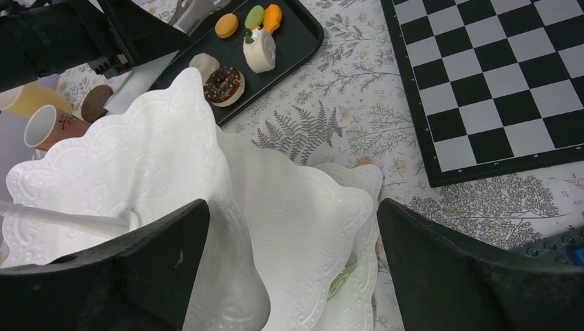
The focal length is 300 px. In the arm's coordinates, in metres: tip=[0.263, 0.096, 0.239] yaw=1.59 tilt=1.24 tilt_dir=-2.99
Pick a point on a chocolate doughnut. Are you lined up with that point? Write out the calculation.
Chocolate doughnut: pixel (226, 81)
Where the gripper would land if it went straight down: (340, 229)
Gap right in the picture ≈ -0.202 m
Gap up in the picture ≈ 0.264 m
Picture right, in the arm's axes = (cos(yaw), sin(yaw)) = (cos(1.59), sin(1.59)) = (-0.019, 1.000)
Picture up, in the arm's axes = (-sin(yaw), cos(yaw)) = (-1.000, -0.019)
Move = gap right × picture right + gap up × picture up = -0.202 × (-0.019, 1.000) + 0.264 × (-1.000, -0.019) = (-0.260, -0.207) m
Target = tip + move = (0.263, 0.096) + (-0.260, -0.207) = (0.003, -0.111) m
Length of the move = √((-0.260)² + (-0.207)²) = 0.332 m
Lined up (within 0.02 m)? 0.332 ≥ 0.02, so no
